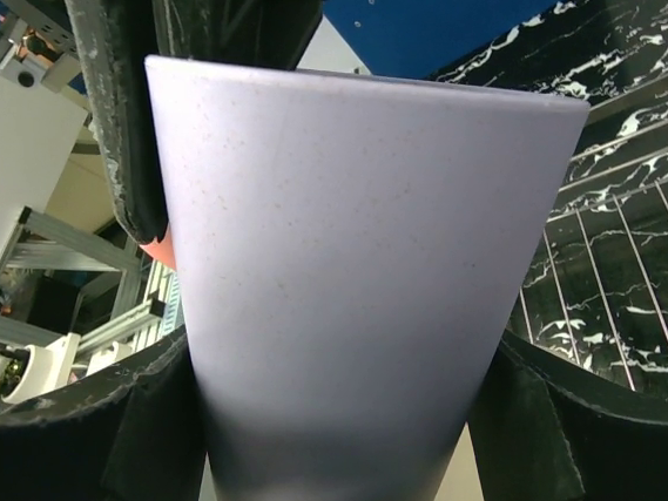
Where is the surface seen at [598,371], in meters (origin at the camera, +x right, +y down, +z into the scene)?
(0.202, 0.092, 0.342)

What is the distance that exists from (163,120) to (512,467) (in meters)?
0.09

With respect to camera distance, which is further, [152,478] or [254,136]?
[152,478]

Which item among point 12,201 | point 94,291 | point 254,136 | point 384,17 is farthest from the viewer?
point 94,291

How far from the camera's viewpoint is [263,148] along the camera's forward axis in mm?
61

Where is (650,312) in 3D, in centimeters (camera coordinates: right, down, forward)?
(23.9, 4.7, 33.7)

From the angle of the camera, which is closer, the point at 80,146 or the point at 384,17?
the point at 384,17

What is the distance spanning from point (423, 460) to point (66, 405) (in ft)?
0.23

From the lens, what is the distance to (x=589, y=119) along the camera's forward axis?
44.3cm

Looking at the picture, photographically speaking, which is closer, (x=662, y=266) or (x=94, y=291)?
(x=662, y=266)

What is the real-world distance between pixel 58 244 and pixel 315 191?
2.51 m

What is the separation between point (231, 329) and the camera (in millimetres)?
79

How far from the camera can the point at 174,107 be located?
6.6cm

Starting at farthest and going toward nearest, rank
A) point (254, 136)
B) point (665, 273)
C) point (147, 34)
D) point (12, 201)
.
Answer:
point (12, 201) → point (665, 273) → point (147, 34) → point (254, 136)

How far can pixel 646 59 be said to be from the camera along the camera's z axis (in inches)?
16.95

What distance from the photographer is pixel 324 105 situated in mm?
57

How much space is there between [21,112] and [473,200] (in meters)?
2.64

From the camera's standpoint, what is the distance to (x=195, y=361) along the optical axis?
98 mm

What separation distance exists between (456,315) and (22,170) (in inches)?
98.48

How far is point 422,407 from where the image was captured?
86 mm

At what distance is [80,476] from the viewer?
0.06 m

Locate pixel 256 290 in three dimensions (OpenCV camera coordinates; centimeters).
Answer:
(-1.2, 0.6, 7.2)
